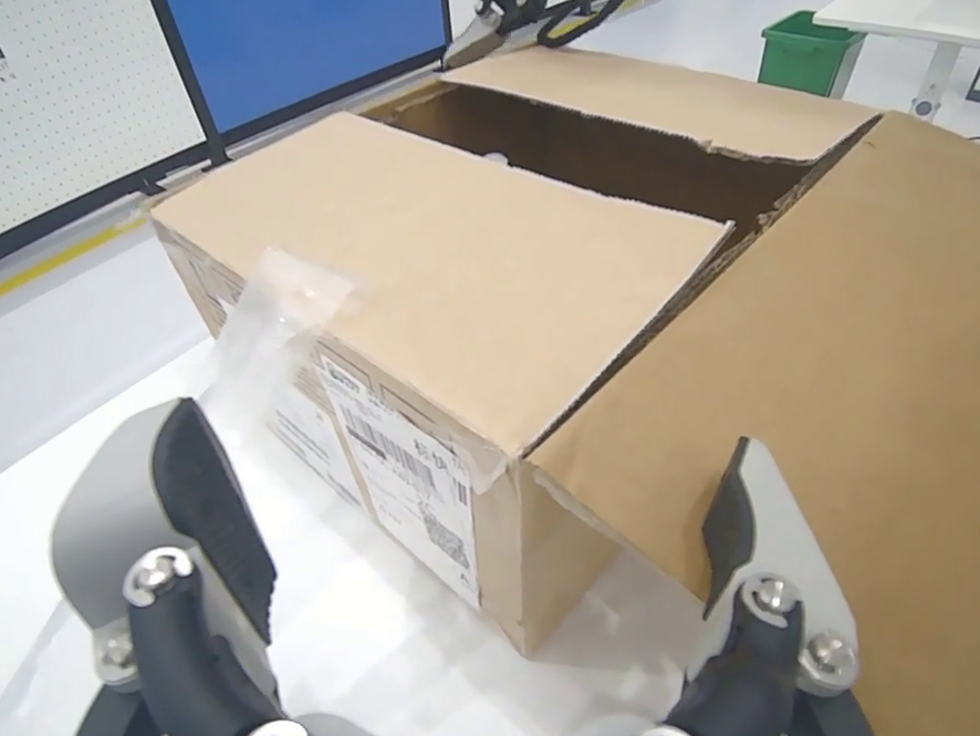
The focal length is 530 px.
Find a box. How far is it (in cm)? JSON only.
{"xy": [691, 261], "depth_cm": 16.1}
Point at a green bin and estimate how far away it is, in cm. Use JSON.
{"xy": [804, 54], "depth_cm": 149.1}
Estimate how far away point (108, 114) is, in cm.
188.9
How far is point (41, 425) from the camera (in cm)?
130.9
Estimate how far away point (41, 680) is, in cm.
26.6
